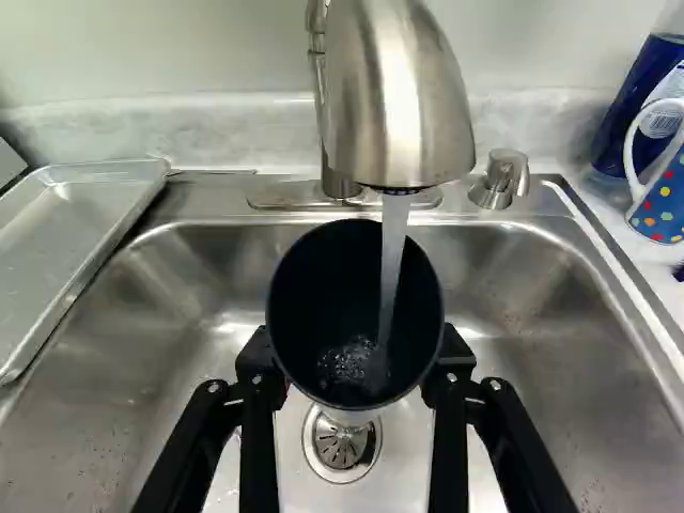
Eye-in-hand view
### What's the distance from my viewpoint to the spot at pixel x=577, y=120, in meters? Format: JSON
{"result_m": 0.331}

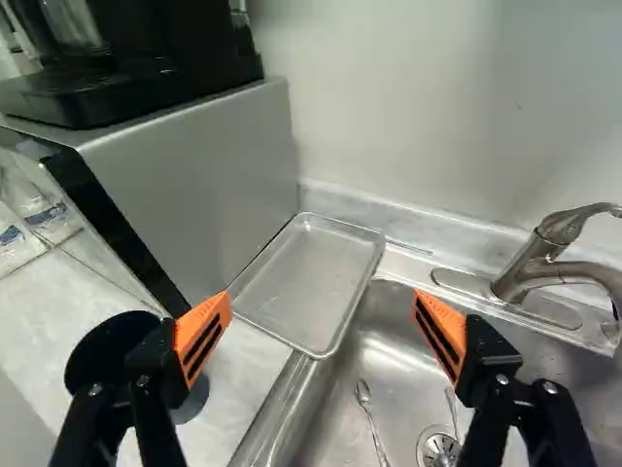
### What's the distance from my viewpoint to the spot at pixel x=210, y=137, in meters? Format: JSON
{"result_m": 0.311}

